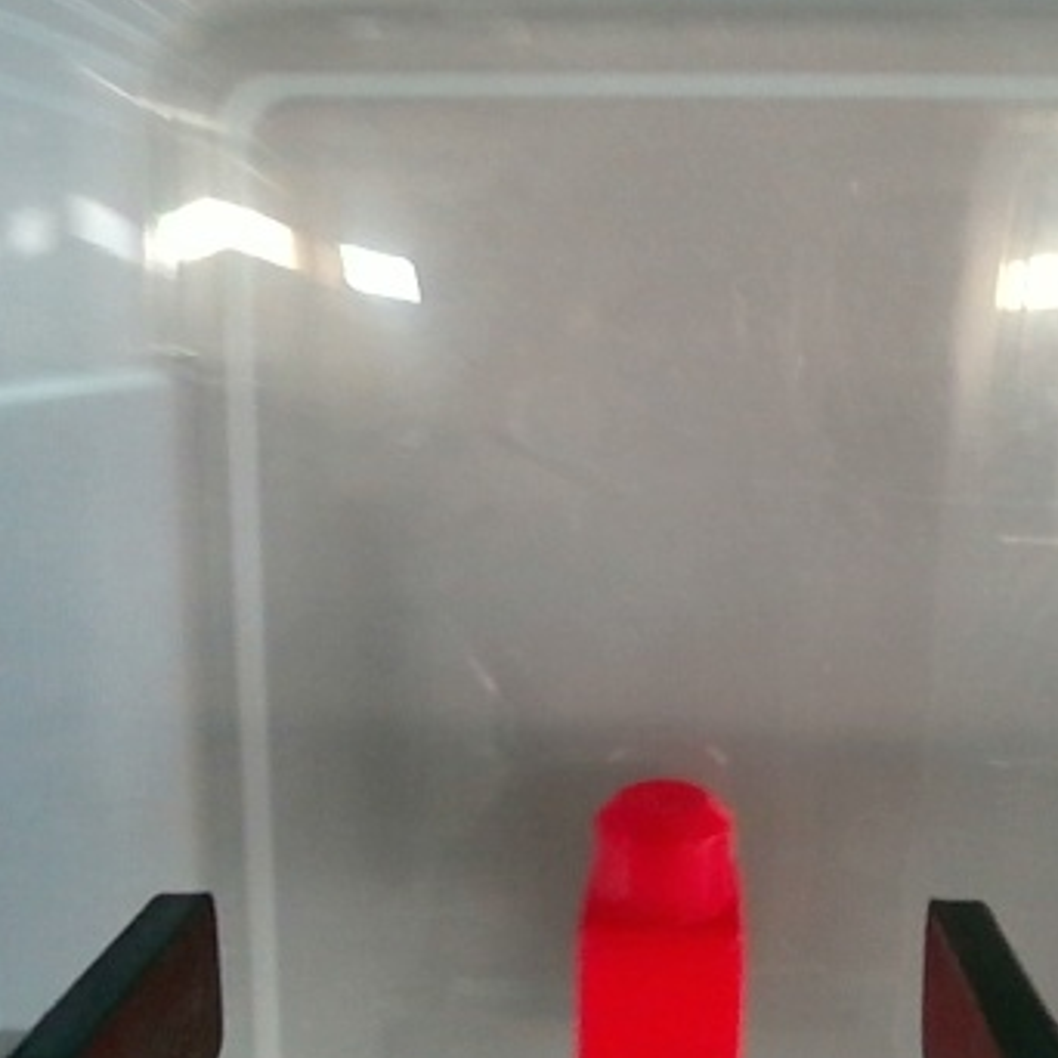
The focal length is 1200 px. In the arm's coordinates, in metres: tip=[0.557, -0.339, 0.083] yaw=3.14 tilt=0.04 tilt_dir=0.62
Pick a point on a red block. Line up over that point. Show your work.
Red block: pixel (660, 951)
Going straight down, the gripper lands at: (614, 762)
Error right in the picture ≈ 0.011 m
Error up in the picture ≈ -0.024 m
Picture right, in the arm's axes = (cos(yaw), sin(yaw)) = (cos(3.14), sin(3.14)) = (-1.000, 0.002)
Picture up, in the arm's axes = (-sin(yaw), cos(yaw)) = (-0.002, -1.000)
Move = error right · picture right + error up · picture up = 0.011 · (-1.000, 0.002) + (-0.024) · (-0.002, -1.000) = (-0.011, 0.024) m
Target = tip + move = (0.557, -0.339) + (-0.011, 0.024) = (0.546, -0.315) m
Distance to move = √((-0.011)² + 0.024²) = 0.026 m
Lined up before moving (within 0.02 m)? 0.026 ≥ 0.02, so no
